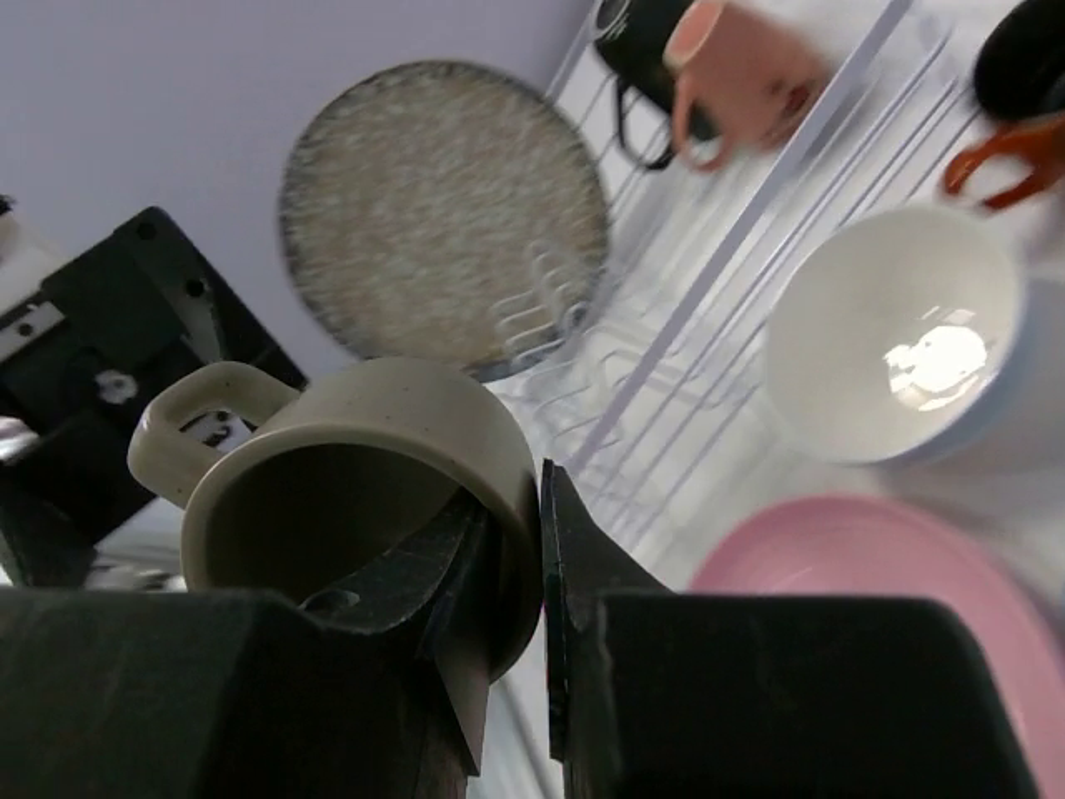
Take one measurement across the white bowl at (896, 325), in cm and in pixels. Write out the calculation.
Physical size: about 11.3 cm
Edges: (767, 334), (1019, 334)
Size in pixels = 1019 - 767 = 252 px
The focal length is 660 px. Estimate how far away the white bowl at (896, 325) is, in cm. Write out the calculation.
Distance = focal length * physical size / size in pixels = 660 * 11.3 / 252 = 29.6 cm
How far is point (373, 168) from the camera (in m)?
0.527
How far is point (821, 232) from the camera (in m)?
0.409
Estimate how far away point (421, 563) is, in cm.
8.7
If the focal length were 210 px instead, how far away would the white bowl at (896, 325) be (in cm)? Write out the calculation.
Distance = focal length * physical size / size in pixels = 210 * 11.3 / 252 = 9.4 cm
